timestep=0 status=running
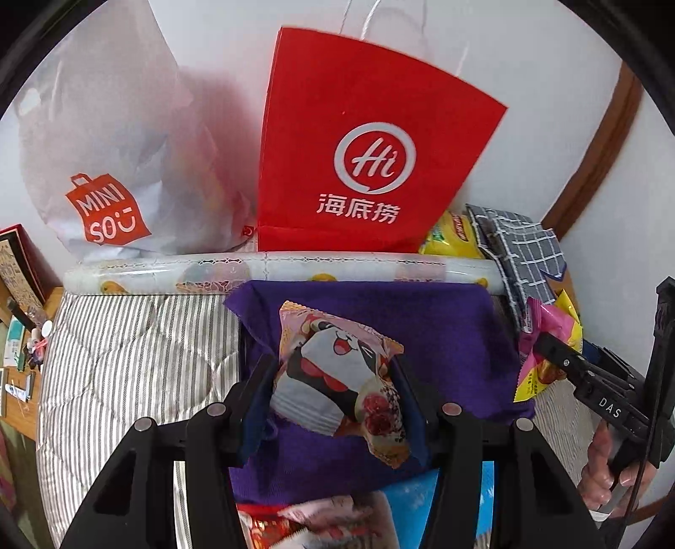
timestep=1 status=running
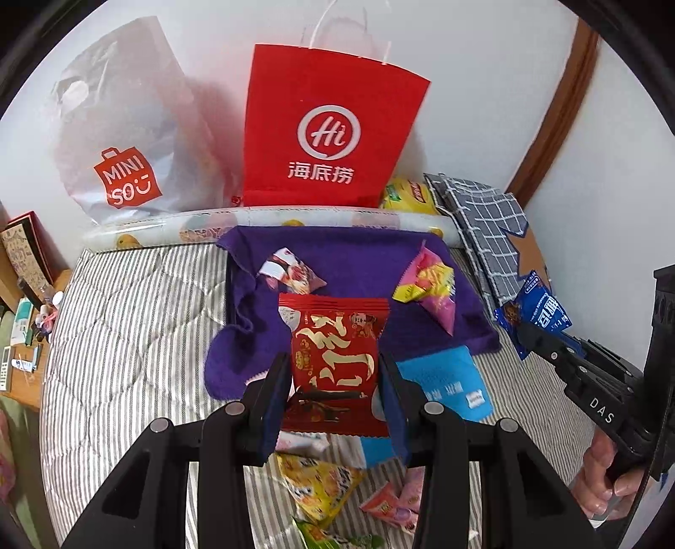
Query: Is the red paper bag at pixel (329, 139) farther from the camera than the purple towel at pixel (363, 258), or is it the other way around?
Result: That's the purple towel.
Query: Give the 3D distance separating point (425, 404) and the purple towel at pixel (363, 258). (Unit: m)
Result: Looks like 0.318 m.
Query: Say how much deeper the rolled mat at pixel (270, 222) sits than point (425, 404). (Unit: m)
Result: Something like 0.259 m.
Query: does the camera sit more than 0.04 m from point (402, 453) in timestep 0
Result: yes
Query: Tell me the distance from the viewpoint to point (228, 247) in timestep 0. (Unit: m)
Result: Looks like 0.303 m.
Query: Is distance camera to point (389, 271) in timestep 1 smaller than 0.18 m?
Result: no
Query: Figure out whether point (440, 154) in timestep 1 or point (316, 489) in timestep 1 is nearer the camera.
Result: I'd say point (316, 489) in timestep 1.
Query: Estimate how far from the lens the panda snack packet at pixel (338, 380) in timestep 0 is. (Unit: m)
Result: Depth: 0.087 m.
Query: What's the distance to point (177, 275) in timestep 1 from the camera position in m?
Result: About 0.300 m.
